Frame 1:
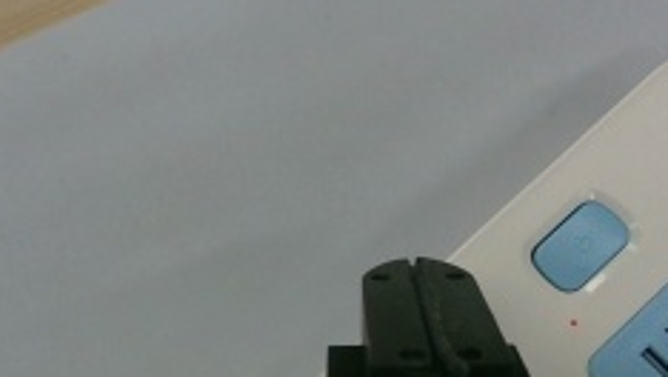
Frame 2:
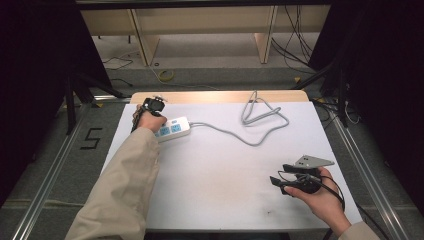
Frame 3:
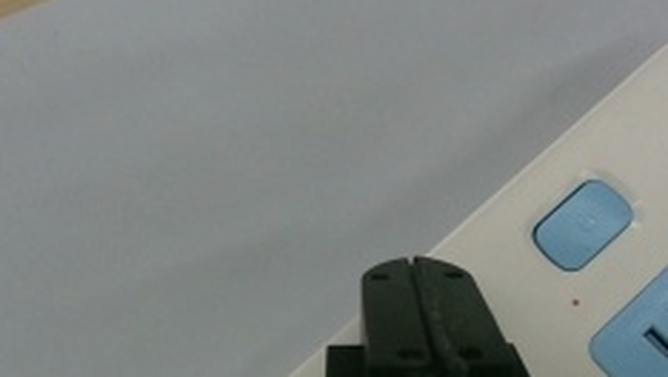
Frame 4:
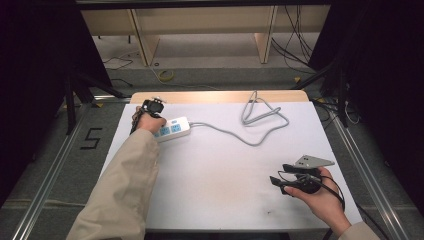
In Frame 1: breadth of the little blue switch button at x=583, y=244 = 0.5 inches
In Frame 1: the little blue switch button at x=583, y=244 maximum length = 0.7 inches
